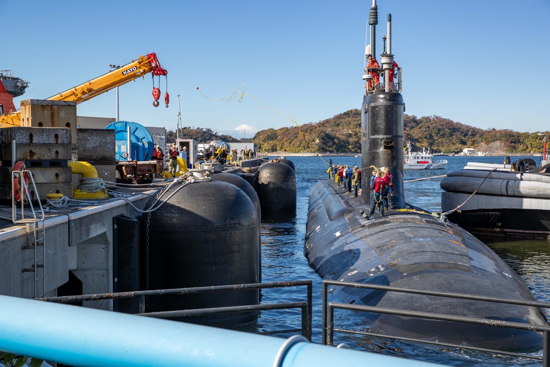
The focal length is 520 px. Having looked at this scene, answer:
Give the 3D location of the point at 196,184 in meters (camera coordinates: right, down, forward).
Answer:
(-1.55, 0.02, 10.25)

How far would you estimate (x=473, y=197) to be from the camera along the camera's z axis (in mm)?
27875

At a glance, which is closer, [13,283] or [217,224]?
[13,283]

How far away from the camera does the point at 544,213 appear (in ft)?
85.4

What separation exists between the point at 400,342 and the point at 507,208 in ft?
66.3

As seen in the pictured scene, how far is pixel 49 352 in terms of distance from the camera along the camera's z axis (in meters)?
1.80

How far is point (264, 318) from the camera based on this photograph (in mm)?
13016

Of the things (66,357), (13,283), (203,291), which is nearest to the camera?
(66,357)

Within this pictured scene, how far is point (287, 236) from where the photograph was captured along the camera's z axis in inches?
1066

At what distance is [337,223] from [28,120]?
10383 millimetres

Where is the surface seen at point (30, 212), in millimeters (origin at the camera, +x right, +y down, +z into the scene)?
(-4286, 501, 9070)

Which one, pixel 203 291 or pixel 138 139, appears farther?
pixel 138 139

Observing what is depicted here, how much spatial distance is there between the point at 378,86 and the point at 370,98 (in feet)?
3.78

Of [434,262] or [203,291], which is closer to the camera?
[203,291]

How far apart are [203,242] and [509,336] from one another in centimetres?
537

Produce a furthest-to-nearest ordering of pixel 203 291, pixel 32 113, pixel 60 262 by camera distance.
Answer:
pixel 32 113
pixel 60 262
pixel 203 291

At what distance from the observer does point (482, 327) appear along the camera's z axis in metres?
8.43

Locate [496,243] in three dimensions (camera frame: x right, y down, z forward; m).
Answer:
(10.79, 2.92, 25.22)

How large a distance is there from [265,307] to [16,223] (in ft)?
14.9

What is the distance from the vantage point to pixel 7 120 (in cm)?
1653

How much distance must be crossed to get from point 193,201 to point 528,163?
29.6 metres

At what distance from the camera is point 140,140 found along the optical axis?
24.4 meters

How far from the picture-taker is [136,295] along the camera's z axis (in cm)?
496
